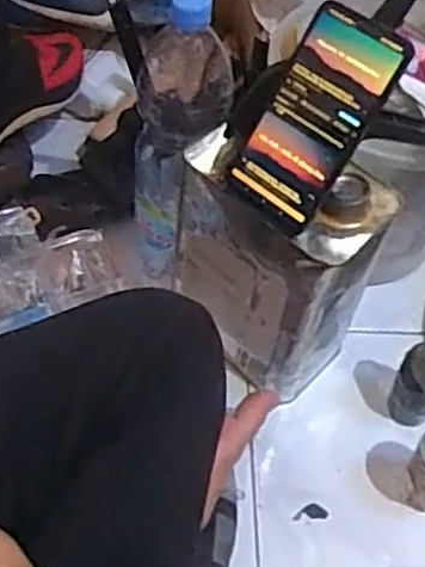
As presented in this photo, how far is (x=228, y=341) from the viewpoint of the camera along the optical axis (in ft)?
2.469

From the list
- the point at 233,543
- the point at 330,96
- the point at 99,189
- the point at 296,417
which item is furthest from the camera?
the point at 99,189

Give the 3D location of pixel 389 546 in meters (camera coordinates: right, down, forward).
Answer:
(0.151, 0.223, 0.712)

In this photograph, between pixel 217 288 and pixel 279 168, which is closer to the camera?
pixel 279 168

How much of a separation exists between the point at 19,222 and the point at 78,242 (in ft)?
0.217

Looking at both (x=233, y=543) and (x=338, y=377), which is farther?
(x=338, y=377)

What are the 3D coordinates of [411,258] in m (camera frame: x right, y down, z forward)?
(0.215, -0.029, 0.857)

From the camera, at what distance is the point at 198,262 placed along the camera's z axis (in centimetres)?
71.7

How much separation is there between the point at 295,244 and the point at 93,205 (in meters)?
0.311

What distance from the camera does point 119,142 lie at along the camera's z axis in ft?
2.864

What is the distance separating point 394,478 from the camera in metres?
0.741

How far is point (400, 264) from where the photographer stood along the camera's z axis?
857mm

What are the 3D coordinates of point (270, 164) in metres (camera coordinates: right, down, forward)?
(0.045, -0.093, 0.597)

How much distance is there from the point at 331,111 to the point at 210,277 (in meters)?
0.215

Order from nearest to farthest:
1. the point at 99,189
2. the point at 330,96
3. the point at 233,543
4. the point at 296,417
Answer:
1. the point at 330,96
2. the point at 233,543
3. the point at 296,417
4. the point at 99,189

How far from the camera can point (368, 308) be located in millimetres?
860

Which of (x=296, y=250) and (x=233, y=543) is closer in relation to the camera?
(x=296, y=250)

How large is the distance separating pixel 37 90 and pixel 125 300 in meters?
0.312

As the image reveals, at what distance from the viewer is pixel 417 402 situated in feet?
2.454

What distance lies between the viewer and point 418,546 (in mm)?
713

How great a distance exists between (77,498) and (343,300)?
0.873 ft

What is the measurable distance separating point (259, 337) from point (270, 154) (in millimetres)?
189

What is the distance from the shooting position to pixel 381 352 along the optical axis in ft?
2.692
